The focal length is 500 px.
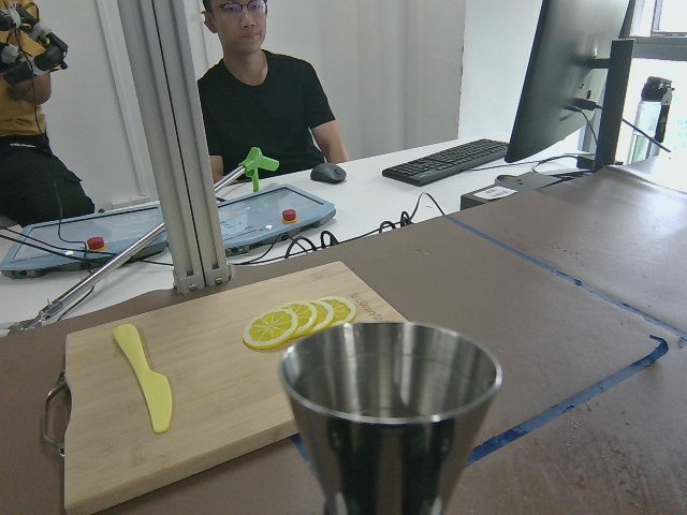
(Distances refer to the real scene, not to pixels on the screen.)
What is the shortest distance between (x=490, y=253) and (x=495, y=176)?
677 millimetres

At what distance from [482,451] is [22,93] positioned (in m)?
1.541

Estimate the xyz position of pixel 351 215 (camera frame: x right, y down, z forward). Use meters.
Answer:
(0.017, -0.101, 1.113)

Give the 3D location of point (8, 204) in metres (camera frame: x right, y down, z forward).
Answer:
(-0.880, -0.146, 1.301)

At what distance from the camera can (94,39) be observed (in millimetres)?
2090

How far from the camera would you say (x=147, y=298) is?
61.3 cm

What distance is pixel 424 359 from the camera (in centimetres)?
13.9

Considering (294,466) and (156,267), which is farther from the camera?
(156,267)

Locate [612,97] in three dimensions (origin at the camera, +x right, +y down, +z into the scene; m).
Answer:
(0.550, -0.335, 1.021)

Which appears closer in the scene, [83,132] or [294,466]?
[294,466]

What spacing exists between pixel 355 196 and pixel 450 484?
1.130 m

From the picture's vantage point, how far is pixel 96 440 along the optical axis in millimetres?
397

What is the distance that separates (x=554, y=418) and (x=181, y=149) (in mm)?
460

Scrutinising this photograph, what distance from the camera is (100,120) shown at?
221.8 centimetres

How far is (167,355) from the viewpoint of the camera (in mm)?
492

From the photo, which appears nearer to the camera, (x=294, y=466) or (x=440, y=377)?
(x=440, y=377)

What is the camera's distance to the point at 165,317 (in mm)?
554

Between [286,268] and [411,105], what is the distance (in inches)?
83.13

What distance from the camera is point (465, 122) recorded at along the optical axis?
2382mm

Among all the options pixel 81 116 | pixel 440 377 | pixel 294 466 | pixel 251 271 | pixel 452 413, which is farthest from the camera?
pixel 81 116

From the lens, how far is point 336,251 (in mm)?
723

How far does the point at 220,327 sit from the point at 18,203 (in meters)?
1.056

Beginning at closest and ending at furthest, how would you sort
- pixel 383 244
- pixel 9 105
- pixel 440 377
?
pixel 440 377 < pixel 383 244 < pixel 9 105
